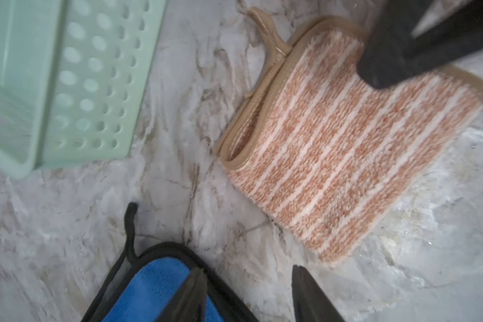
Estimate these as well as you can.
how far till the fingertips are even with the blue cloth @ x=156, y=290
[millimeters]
Something like 47 millimeters.

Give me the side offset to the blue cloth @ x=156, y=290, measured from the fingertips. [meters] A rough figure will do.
Looks like 0.09 meters to the left.

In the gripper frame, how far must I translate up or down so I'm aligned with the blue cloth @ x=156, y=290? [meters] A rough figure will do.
You'd move 0.09 meters down.

